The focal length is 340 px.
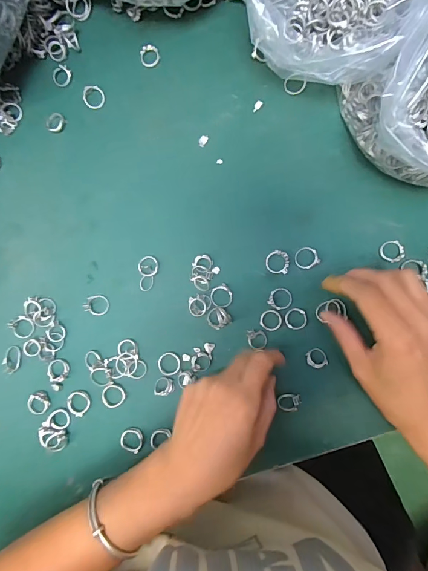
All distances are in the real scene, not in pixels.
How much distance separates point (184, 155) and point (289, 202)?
0.384 ft

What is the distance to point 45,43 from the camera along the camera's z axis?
0.36 metres

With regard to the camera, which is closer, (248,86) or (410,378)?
(410,378)

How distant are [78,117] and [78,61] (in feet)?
0.20

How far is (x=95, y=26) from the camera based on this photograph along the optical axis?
361 millimetres

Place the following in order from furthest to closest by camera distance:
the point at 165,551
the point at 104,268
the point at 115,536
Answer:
the point at 104,268
the point at 115,536
the point at 165,551

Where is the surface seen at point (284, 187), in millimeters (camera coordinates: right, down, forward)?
(68, -95, 330)

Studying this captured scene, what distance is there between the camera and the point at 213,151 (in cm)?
34.1

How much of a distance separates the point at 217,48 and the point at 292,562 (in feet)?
1.43

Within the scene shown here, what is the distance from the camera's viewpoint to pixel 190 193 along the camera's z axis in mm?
342

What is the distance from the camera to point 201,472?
9.48 inches

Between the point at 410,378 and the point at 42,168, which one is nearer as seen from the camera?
the point at 410,378

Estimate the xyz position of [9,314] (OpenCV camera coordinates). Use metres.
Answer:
(-0.211, 0.030, 0.352)

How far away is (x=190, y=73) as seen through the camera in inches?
13.67

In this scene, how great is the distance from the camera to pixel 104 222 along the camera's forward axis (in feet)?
1.14

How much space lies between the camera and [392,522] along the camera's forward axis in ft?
1.50

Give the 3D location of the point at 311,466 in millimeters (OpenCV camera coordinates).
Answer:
(140, 259, 486)

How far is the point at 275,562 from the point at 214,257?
0.24 m

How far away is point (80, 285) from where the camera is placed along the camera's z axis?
1.145ft

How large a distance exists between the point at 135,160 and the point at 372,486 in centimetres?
52.4

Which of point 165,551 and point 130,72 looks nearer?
point 165,551

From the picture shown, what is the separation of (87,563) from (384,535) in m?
0.40

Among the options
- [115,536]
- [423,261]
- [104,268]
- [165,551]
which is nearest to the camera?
[165,551]
